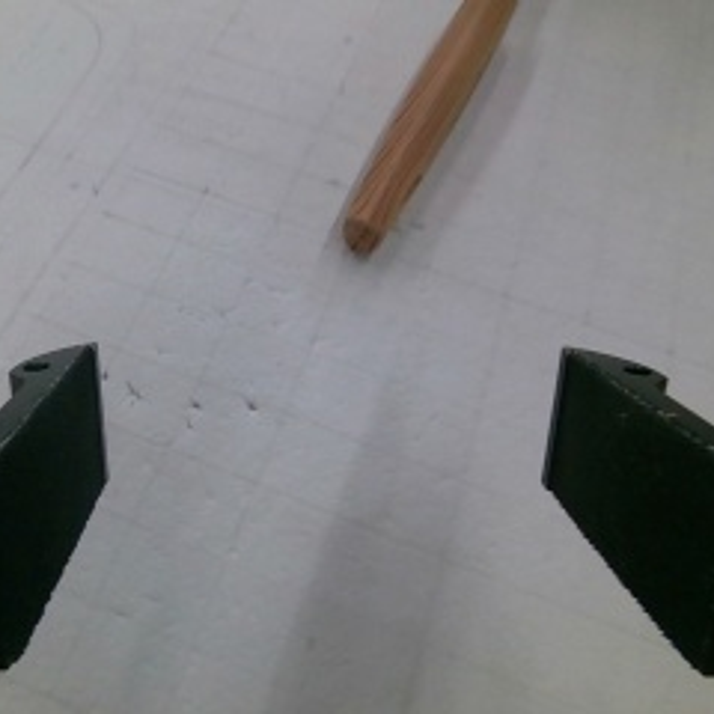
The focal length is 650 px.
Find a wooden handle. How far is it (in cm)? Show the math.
Location: (447, 81)
Edges: (399, 105), (447, 134)
Span in pixels = √((447 − 399)² + (134 − 105)²) = 56 px
Physical span ≈ 1.8 cm
Depth = focal length × physical span / span in pixels = 650 × 1.8 / 56 = 20.9 cm
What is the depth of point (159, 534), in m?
0.152
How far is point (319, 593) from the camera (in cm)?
14.8
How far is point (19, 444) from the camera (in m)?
0.078
